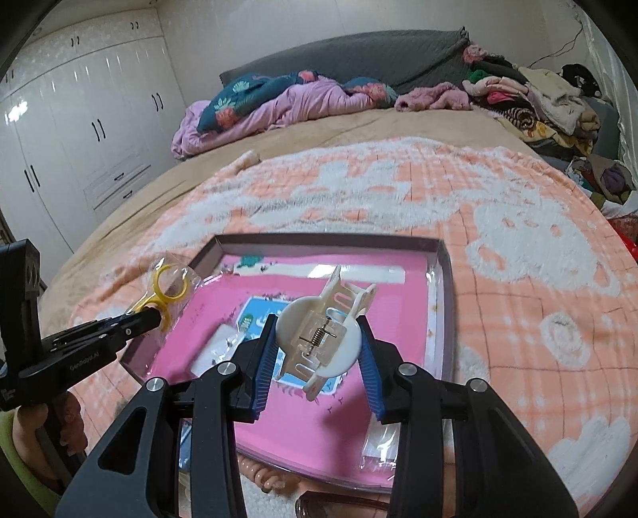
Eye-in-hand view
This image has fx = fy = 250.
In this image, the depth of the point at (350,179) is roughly 18.4 inches.
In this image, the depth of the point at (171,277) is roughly 8.1 inches.
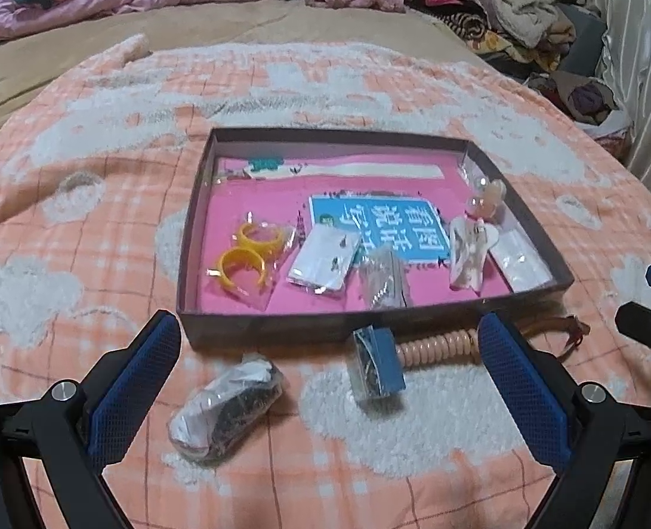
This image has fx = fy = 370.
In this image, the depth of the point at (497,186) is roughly 13.2 inches.
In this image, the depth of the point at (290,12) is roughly 40.4 inches.
